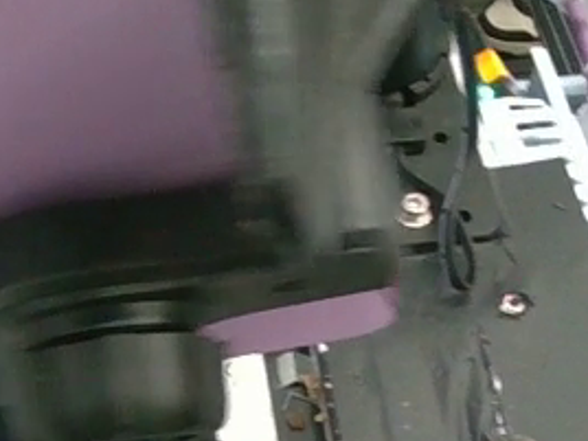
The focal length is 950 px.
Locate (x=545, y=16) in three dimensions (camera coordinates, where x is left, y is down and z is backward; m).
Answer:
(-0.117, -0.093, -0.454)

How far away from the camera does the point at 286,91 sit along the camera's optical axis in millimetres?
76

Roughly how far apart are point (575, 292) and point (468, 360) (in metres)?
0.053

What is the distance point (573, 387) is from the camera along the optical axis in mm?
343

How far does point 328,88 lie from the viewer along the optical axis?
0.088 m

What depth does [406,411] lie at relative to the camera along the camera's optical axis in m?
0.337

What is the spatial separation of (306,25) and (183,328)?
0.051 m

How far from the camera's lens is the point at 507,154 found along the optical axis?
0.404 metres

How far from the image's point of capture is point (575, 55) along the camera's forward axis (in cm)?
44.1

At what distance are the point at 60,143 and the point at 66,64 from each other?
0.045ft

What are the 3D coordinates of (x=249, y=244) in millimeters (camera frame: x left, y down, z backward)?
(5, 3, -112)

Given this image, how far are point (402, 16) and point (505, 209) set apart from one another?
0.284 meters

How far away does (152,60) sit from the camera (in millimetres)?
93

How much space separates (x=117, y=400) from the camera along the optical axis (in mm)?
116

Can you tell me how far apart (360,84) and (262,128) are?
29 millimetres

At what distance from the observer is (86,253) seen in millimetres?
113

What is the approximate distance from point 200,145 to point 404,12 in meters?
0.028

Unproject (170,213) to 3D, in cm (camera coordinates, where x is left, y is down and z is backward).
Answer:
(1.5, -0.1, -11.3)
